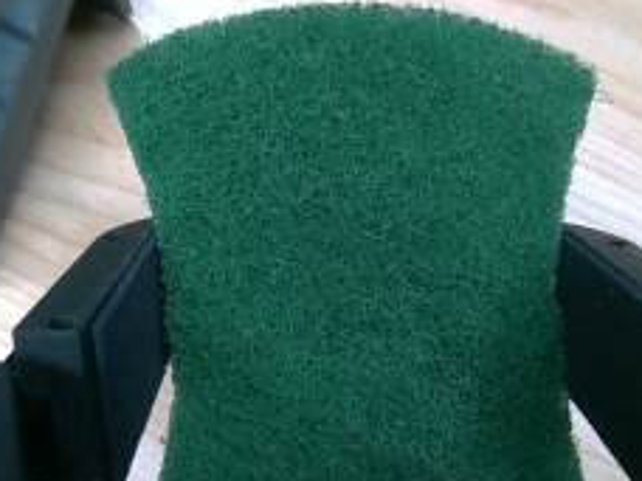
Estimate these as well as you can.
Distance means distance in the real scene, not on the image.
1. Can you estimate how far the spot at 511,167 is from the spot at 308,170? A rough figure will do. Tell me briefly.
It comes to 3 centimeters.
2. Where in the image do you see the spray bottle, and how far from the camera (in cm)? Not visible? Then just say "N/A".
N/A
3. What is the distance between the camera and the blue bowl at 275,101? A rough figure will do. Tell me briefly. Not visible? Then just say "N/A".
N/A
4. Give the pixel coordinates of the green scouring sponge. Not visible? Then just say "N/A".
353,285
